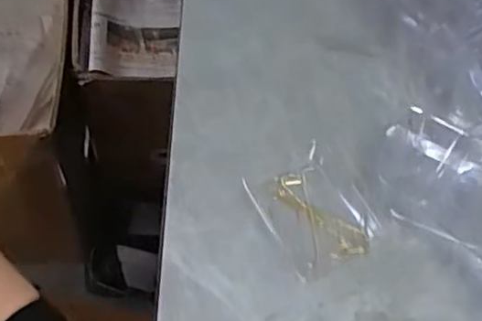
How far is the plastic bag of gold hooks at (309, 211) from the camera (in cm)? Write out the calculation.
Edge pixels: (311, 147), (368, 249)
Actual span ≈ 7.3 cm
Span in pixels = √((368 - 311)² + (249 - 147)²) = 117 px
Focal length ≈ 630 px
Depth = focal length × actual span / span in pixels = 630 × 7.3 / 117 = 39.3 cm
